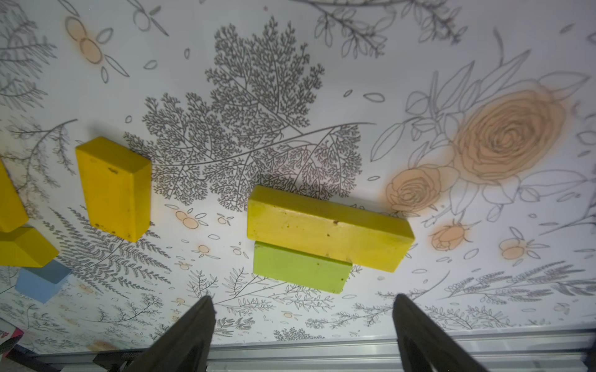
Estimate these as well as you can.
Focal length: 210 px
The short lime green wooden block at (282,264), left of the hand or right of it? left
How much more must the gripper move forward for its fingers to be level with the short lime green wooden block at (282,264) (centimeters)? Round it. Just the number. 3
